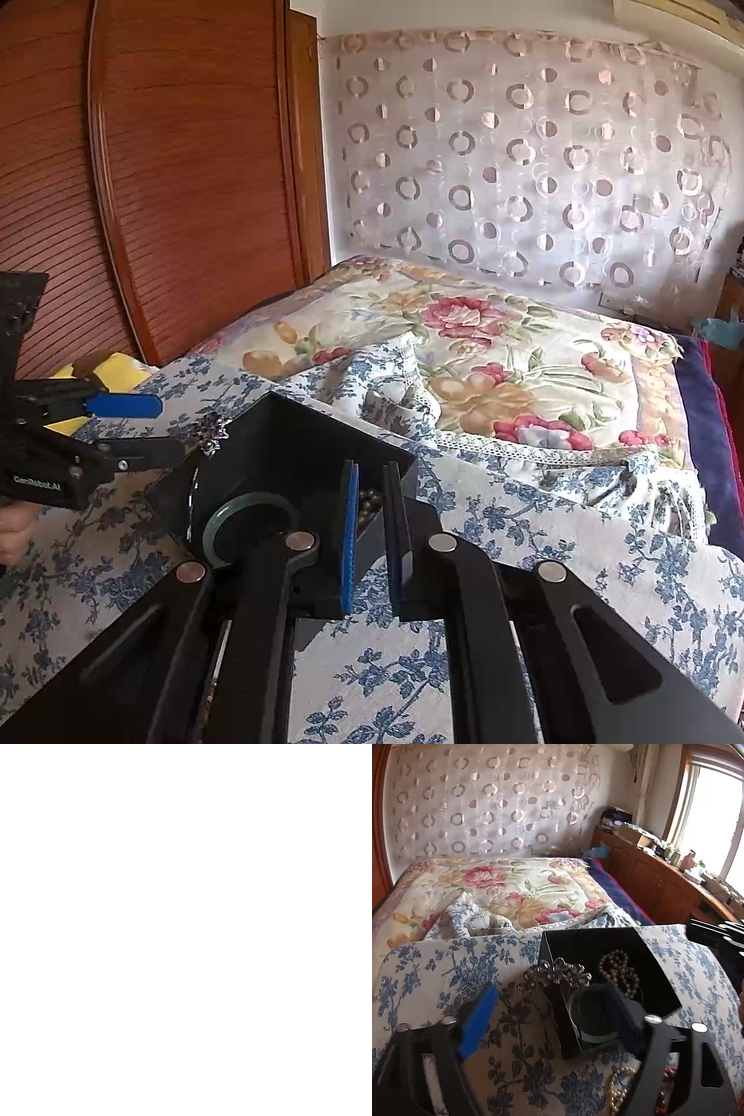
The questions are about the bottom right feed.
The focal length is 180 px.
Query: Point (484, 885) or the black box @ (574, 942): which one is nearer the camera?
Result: black box @ (574, 942)
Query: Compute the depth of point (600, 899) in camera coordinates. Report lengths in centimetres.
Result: 96.5
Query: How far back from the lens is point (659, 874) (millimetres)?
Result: 1272
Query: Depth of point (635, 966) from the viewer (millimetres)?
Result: 216
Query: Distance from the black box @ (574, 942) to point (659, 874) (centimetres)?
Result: 145.3
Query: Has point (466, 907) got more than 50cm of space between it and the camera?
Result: yes
